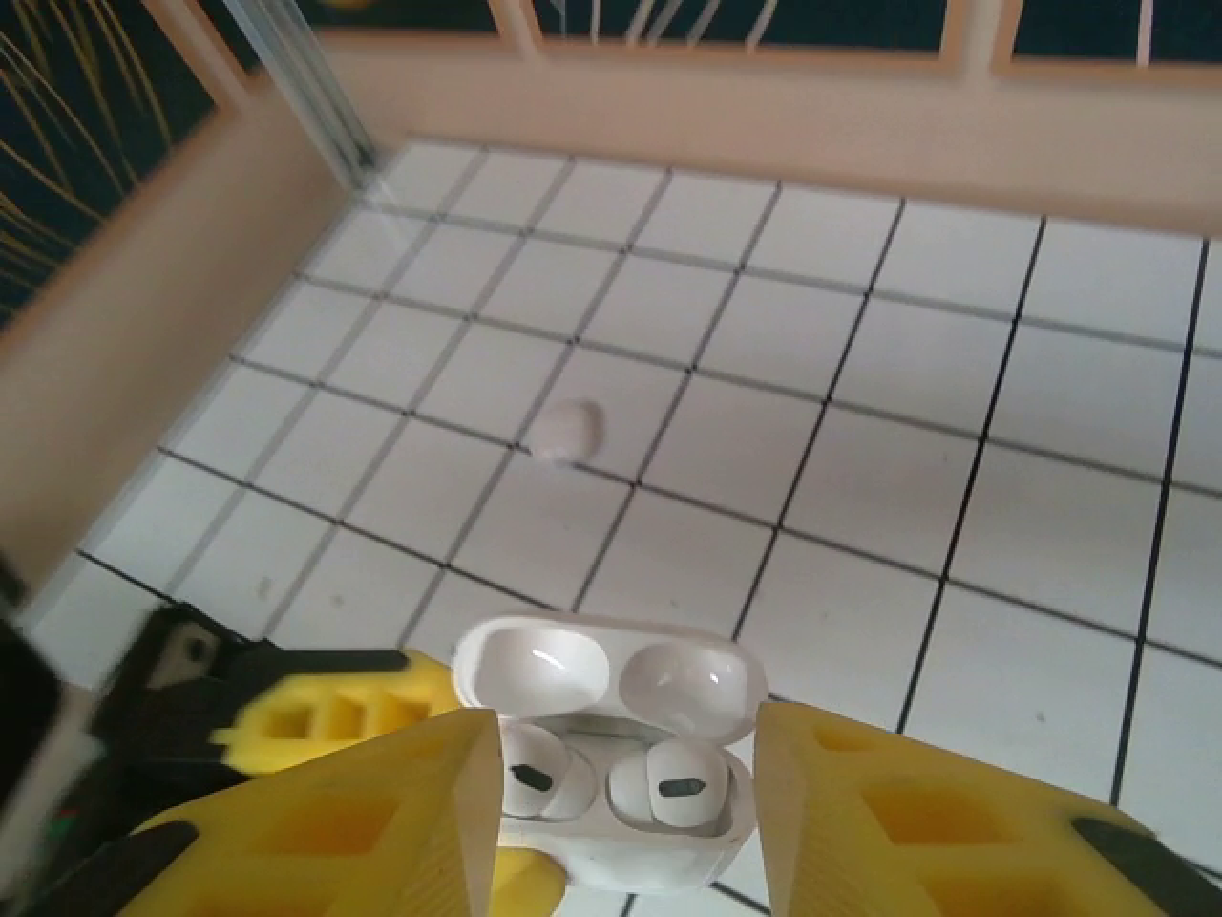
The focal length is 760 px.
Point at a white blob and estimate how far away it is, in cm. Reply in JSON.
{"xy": [566, 434], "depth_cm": 54.4}
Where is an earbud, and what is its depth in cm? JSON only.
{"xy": [548, 778], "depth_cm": 13.0}
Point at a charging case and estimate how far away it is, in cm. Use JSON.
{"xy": [617, 686], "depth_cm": 13.9}
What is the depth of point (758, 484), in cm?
49.1
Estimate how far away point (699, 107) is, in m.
0.606
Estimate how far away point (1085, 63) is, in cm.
46.2
